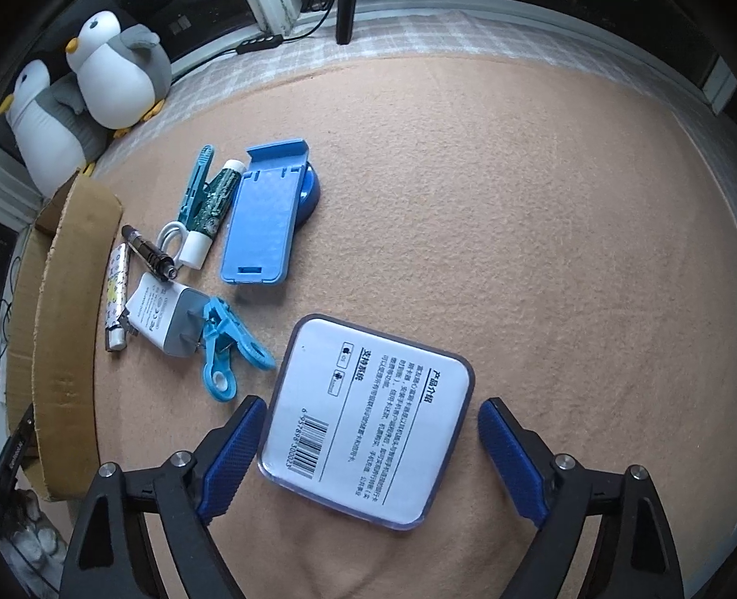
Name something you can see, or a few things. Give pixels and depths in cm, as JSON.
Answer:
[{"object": "tan fuzzy cloth", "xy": [512, 228], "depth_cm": 13.2}]

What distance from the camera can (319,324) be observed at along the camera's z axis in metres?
0.11

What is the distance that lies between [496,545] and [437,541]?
0.03 m

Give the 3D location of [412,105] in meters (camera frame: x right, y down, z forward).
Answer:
(0.029, -0.132, 0.165)

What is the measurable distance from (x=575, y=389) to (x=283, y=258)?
14.9cm

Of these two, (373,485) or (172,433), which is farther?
(172,433)

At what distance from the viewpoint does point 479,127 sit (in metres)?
0.15

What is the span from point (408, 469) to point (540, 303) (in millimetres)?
94

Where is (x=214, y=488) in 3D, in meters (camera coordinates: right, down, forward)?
(-0.043, 0.051, 0.060)

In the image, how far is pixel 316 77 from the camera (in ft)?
0.63

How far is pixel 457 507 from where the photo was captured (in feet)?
0.33

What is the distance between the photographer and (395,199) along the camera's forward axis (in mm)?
145

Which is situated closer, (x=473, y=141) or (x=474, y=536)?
(x=474, y=536)

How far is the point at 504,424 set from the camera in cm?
8.7

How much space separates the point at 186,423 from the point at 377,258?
0.14m

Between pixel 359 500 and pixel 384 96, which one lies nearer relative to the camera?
pixel 359 500

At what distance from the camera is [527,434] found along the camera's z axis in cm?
7.9

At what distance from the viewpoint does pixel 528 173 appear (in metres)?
0.14
